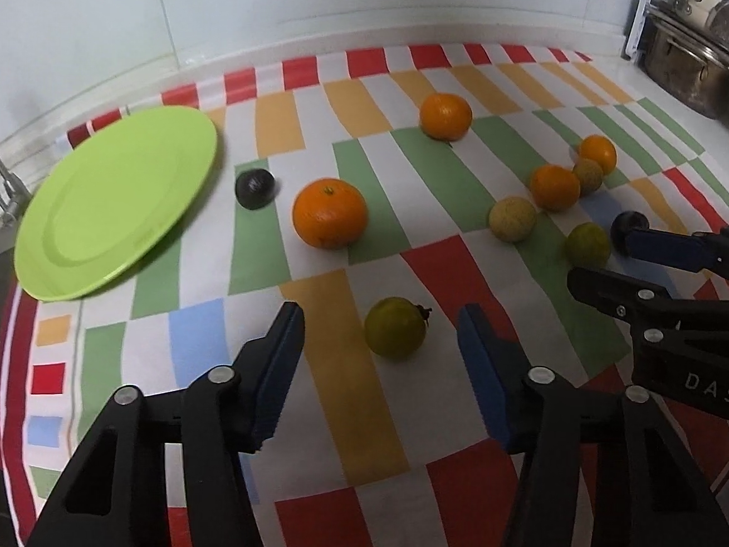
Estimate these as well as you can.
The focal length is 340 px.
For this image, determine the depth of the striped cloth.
Roughly 118 mm.
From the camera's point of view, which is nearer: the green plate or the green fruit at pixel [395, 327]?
The green fruit, it seems.
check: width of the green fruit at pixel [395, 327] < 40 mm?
yes
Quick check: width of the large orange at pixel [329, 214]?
Around 41 mm across.
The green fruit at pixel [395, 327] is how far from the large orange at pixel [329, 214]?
The distance is about 68 mm.
